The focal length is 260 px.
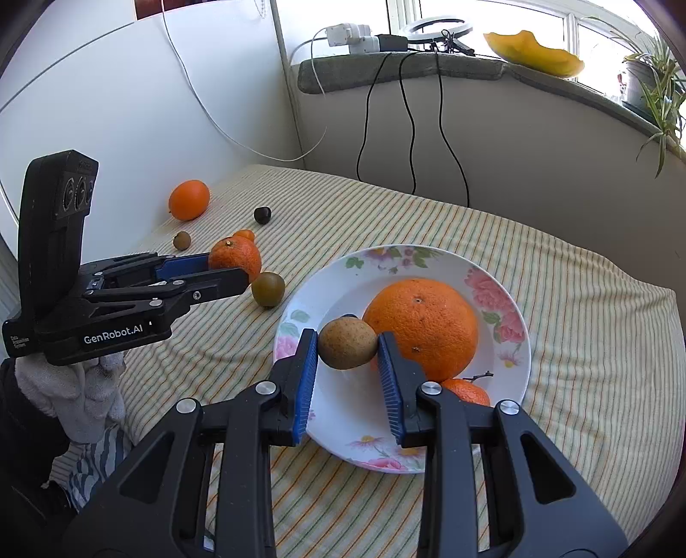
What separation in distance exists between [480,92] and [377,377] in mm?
418

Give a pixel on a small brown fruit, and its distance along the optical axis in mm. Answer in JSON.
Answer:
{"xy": [347, 342], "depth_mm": 110}

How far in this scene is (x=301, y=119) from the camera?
0.546m

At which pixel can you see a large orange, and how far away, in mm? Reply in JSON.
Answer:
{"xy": [422, 329], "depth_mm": 134}

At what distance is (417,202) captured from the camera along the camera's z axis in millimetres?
322

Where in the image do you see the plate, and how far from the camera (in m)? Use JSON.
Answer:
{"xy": [433, 262], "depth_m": 0.216}

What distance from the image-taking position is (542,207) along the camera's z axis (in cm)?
36.0

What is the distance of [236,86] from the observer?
0.406m

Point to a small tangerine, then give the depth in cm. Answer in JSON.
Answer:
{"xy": [467, 391], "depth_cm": 11.5}

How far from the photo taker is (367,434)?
0.133 metres

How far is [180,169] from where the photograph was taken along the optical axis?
15.51 inches

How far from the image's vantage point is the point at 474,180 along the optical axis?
42.0 centimetres

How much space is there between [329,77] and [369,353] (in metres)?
0.528

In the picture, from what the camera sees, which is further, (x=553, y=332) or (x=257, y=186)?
(x=257, y=186)

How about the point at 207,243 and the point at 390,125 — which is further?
the point at 390,125

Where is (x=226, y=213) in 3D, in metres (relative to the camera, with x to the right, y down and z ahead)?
(-0.183, -0.089, 0.375)

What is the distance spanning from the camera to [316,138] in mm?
552

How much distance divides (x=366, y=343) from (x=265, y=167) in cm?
45.9

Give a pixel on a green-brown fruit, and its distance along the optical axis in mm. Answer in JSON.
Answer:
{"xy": [268, 289], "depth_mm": 226}

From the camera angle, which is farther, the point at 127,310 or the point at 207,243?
the point at 207,243

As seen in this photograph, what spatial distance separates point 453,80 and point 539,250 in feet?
0.954

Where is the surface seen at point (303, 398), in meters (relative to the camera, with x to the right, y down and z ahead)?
(-0.013, 0.041, 0.079)
